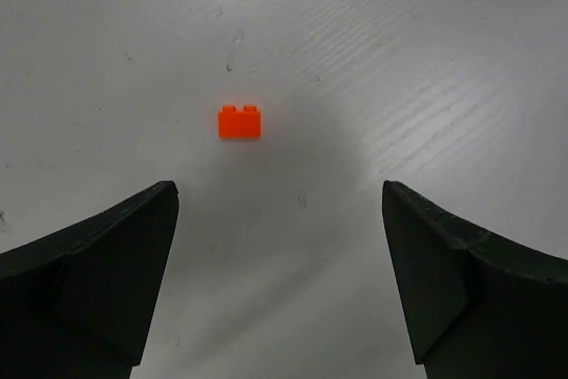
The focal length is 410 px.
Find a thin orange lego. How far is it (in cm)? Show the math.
Location: (237, 124)
Endpoints: (218, 122), (260, 122)
Apparent size = 260 − 218 = 42 px
Real size ≈ 1.6 cm
Distance from the camera = focal length × real size ÷ apparent size = 410 × 1.6 ÷ 42 = 15.6 cm
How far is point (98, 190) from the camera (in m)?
0.163
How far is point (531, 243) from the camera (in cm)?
18.2
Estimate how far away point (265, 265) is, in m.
0.175
